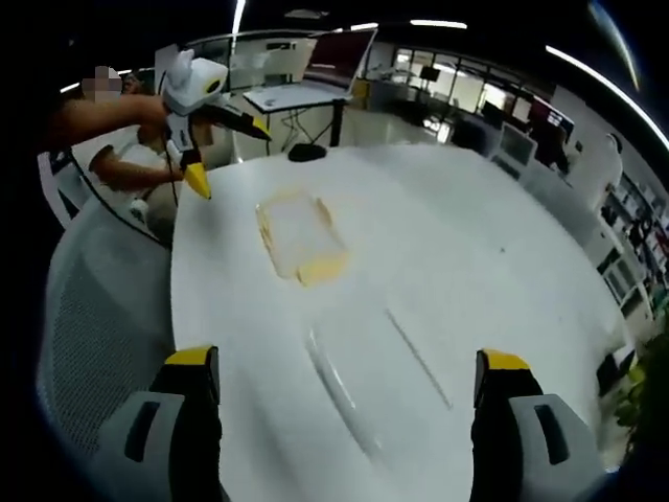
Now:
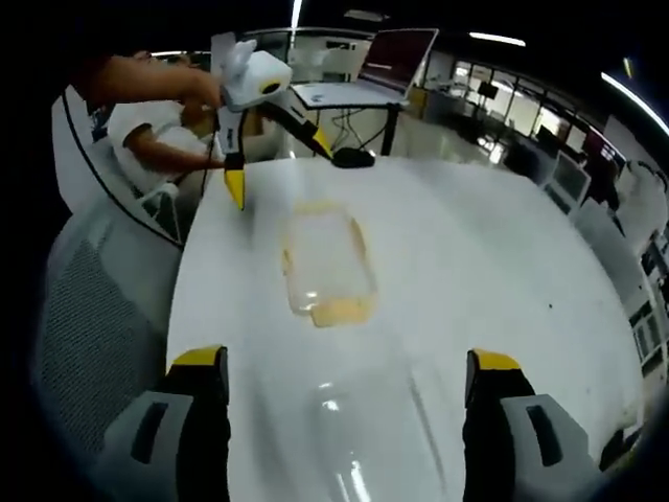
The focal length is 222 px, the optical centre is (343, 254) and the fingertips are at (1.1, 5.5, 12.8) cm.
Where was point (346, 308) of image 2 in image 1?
[323, 265]
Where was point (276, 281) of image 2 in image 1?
[260, 255]
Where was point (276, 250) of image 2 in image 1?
[254, 231]
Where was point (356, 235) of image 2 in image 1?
[323, 211]
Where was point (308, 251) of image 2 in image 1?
[282, 228]
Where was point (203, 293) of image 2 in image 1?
[198, 278]
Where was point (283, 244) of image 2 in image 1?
[259, 226]
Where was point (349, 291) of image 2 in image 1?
[323, 253]
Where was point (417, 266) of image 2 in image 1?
[377, 229]
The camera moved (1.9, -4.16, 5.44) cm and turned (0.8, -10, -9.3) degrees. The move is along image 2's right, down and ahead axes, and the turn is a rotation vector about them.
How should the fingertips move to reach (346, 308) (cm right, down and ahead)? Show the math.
Same point in image 1: (323, 265)
Lens distortion: small
Without the rotation = (323, 265) rotated by (-0.8, 10, 9.3) degrees = (360, 268)
Disparity in y = 268 - 308 = -40 px
Pixels from centre = 268 - 254 = 14 px
Depth = (focal length × move down - pixels from centre × move ahead) / disparity = (222 × (-4.16) - 14 × 5.44) / (-40) = (-923.52 - 76.16) / (-40) = -999.68 / (-40) = 25.0 cm
Right of the camera ≈ 0.4 cm
Down from the camera ≈ 6.3 cm
Offset = (right, down, depth) - fingertips = (0.4, 6.3, 25.0) - (1.1, 5.5, 12.8) = (-0.7, 0.8, 12.2) cm
If I closed now, would that point be between the fingertips? no
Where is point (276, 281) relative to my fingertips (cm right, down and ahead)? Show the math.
Same point in image 1: (260, 255)
Lens distortion: small
Without the rotation = (260, 255) rotated by (-0.8, 10, 9.3) degrees = (302, 248)
Disparity in y = 248 - 281 = -33 px
Pixels from centre = 248 - 254 = -6 px
Depth = (focal length × move down - pixels from centre × move ahead) / disparity = (222 × (-4.16) - (-6) × 5.44) / (-33) = (-923.52 - (-32.64)) / (-33) = -890.88 / (-33) = 27.0 cm
Right of the camera ≈ -8.5 cm
Down from the camera ≈ 3.5 cm
Offset = (right, down, depth) - fingertips = (-8.5, 3.5, 27.0) - (1.1, 5.5, 12.8) = (-9.6, -2.0, 14.2) cm
If I closed now, would that point be between the fingertips? no
